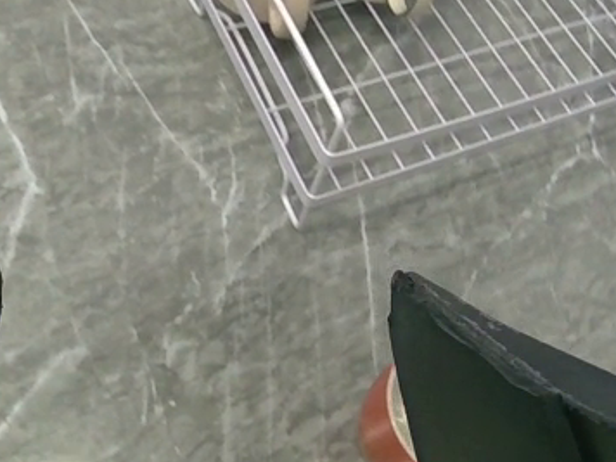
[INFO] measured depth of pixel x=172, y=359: 45.2 centimeters.
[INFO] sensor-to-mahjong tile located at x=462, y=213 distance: No mahjong tile in view.
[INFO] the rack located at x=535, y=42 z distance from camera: 65.4 centimeters.
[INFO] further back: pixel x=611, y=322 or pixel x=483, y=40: Pixel x=483, y=40.
